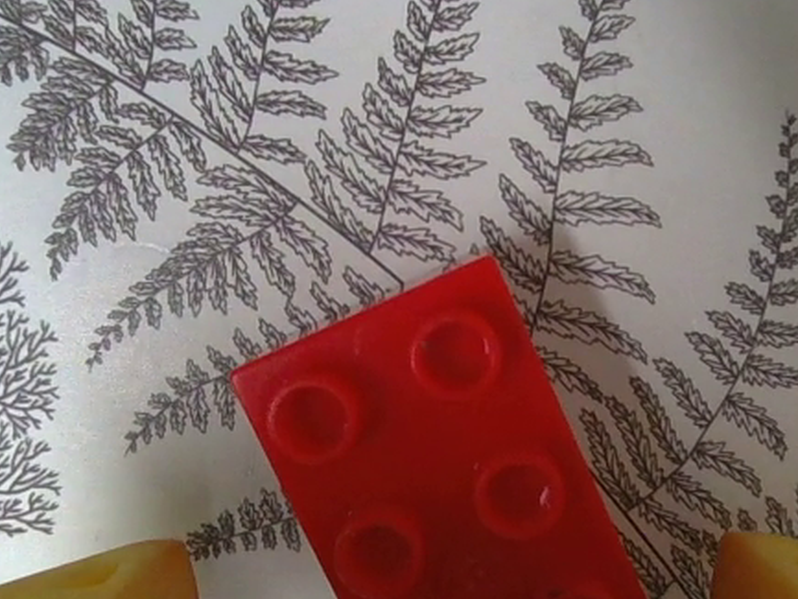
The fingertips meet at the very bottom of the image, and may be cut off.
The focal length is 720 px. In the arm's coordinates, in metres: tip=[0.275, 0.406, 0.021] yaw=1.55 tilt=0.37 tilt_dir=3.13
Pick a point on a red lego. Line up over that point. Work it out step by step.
Red lego: pixel (469, 500)
Spot straight below the gripper: (454, 570)
Gap right in the picture ≈ 0.002 m
Gap up in the picture ≈ 0.015 m
Picture right, in the arm's axes = (cos(yaw), sin(yaw)) = (cos(1.55), sin(1.55)) = (0.021, 1.000)
Picture up, in the arm's axes = (-sin(yaw), cos(yaw)) = (-1.000, 0.021)
Move = gap right · picture right + gap up · picture up = 0.002 · (0.021, 1.000) + 0.015 · (-1.000, 0.021) = (-0.015, 0.002) m
Goal = tip + move = (0.275, 0.406) + (-0.015, 0.002) = (0.260, 0.408) m
Length of the move = √((-0.015)² + 0.002²) = 0.015 m
Lined up before moving (within 0.02 m)? 0.015 < 0.02, so yes
